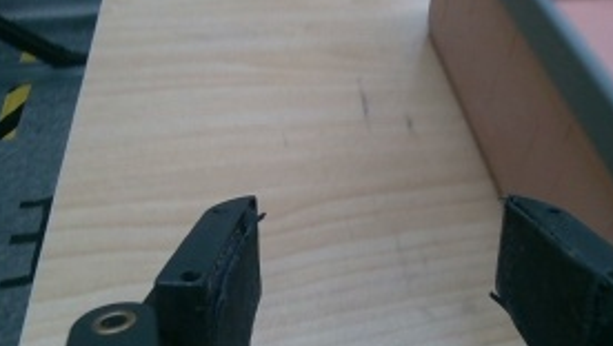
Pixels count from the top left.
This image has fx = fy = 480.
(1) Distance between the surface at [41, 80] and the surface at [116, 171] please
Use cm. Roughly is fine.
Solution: 106 cm
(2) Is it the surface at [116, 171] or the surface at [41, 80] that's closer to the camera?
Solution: The surface at [116, 171]
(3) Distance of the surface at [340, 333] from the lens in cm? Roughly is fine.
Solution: 18 cm
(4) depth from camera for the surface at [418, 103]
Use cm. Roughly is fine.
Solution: 26 cm
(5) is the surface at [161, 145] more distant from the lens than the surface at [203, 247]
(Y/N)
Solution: Y
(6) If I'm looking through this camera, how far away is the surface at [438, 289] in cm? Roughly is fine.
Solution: 19 cm
